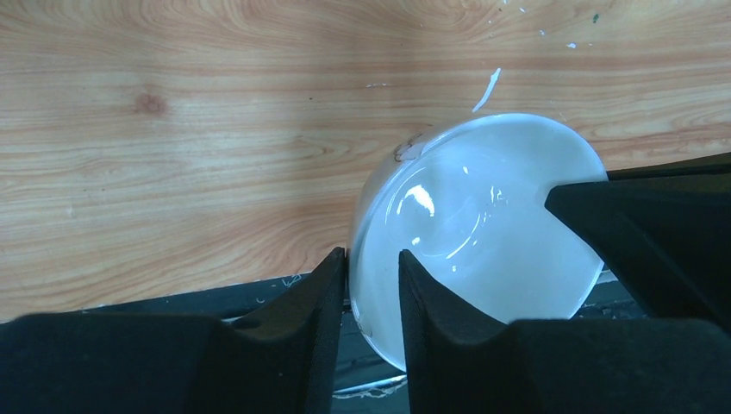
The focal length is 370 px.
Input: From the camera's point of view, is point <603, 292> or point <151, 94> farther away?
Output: point <603, 292>
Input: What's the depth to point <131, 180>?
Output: 8 inches
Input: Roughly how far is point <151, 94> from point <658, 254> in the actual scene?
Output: 10 inches
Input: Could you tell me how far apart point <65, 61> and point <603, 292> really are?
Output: 16 inches
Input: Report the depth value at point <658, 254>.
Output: 5 inches
